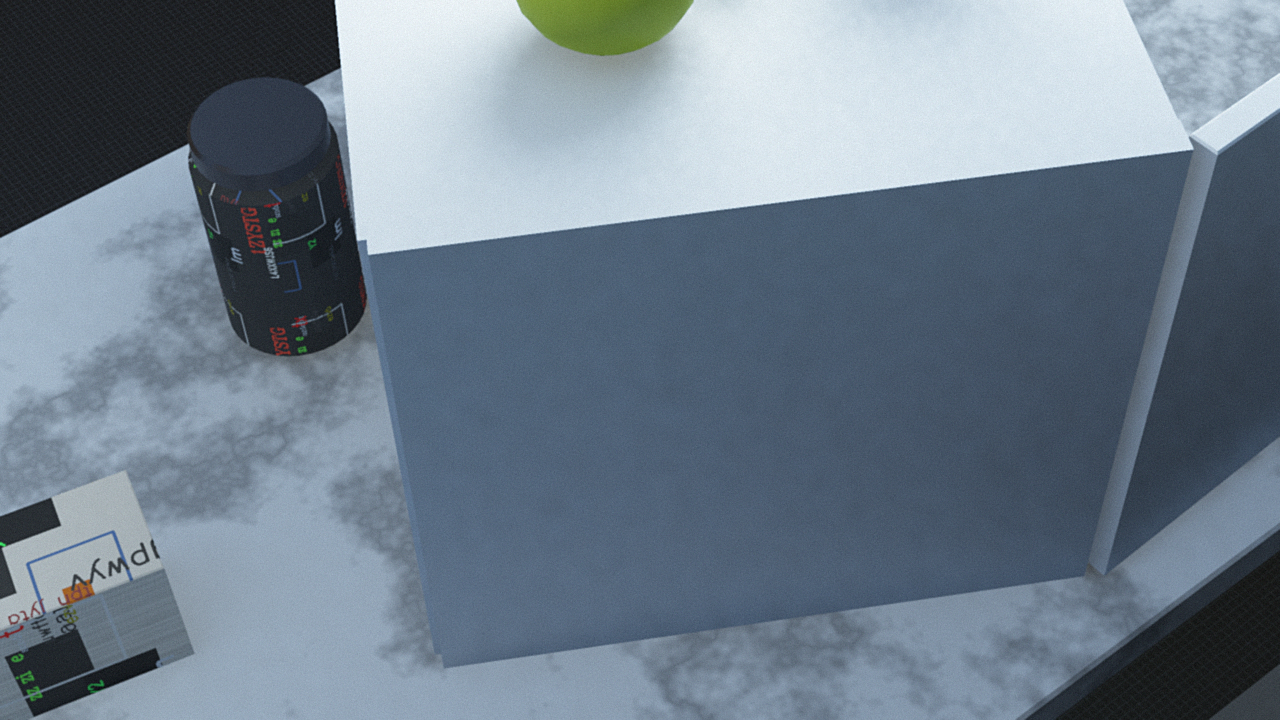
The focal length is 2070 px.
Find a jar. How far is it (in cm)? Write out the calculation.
Pixel: (277, 215)
Opposite edges: (248, 79), (303, 354)
Size in pixels = √((303 - 248)² + (354 - 79)²) = 280 px
Actual size ≈ 15.1 cm
Depth = focal length × actual size / size in pixels = 2070 × 15.1 / 280 = 111.6 cm
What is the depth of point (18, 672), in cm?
94.1
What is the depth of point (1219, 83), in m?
1.23
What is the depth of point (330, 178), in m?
1.03
